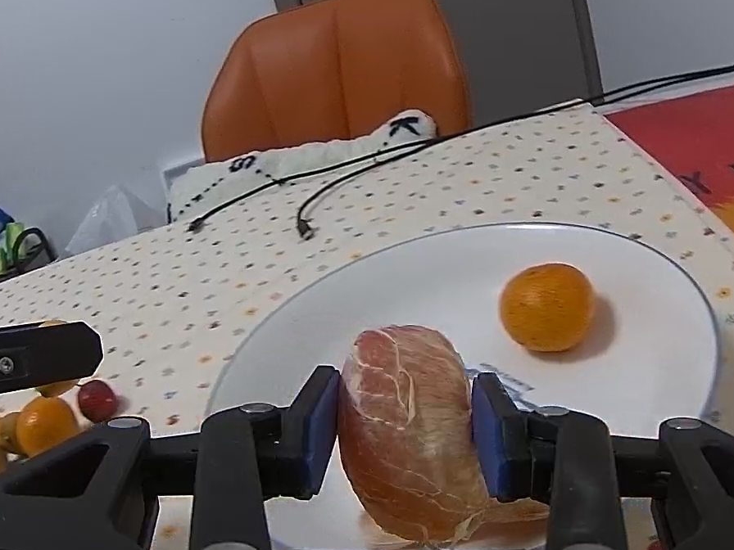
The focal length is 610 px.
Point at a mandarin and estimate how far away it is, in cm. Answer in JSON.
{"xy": [545, 308], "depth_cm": 25.4}
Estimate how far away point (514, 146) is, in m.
0.532
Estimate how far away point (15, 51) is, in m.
1.597
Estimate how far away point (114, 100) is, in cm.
170.5
